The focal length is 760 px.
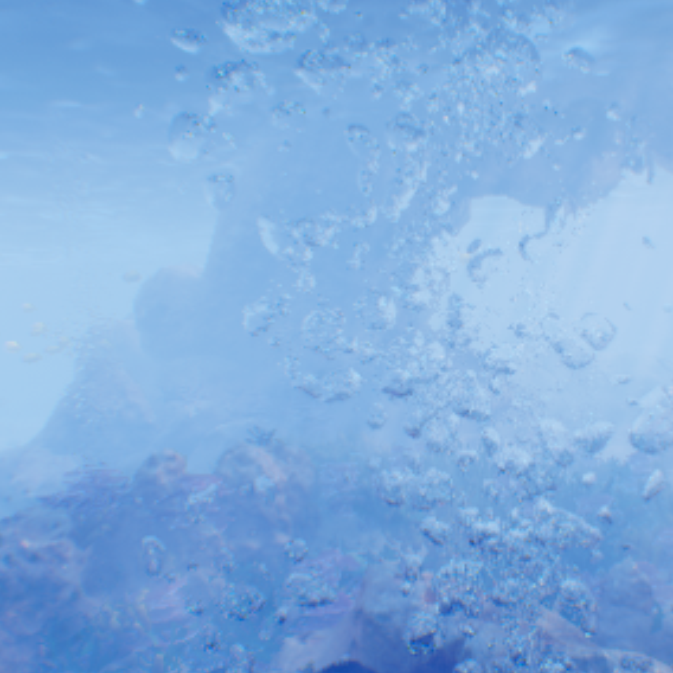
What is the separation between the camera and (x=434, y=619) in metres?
9.51

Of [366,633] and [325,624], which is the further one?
[325,624]

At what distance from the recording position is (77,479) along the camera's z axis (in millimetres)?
14141

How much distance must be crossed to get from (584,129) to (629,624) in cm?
1736

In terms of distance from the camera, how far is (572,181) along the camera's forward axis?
27.1m

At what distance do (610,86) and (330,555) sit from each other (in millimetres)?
16757

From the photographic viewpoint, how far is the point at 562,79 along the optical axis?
23.0m

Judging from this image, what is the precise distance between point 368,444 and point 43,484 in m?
8.97

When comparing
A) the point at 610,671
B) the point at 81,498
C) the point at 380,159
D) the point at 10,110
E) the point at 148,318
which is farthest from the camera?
the point at 148,318

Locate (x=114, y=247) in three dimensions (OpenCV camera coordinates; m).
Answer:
(-15.80, -6.72, 61.80)

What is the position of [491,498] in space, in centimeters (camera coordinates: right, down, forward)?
(367, 375, 1717)

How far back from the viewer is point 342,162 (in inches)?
1093

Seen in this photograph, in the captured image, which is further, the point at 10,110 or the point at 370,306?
the point at 370,306

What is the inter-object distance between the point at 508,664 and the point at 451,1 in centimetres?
1461

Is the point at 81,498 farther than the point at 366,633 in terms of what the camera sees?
Yes

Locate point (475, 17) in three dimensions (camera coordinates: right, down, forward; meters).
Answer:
(3.47, -7.78, 18.14)

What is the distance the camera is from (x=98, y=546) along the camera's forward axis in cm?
1415

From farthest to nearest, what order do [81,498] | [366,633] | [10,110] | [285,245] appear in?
[285,245] → [10,110] → [81,498] → [366,633]

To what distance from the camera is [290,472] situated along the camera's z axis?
15.9m

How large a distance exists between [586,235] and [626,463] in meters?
56.6

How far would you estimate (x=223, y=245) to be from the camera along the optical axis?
30577 mm

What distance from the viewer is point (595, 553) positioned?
14.7 m

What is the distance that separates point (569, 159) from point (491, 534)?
1597 centimetres
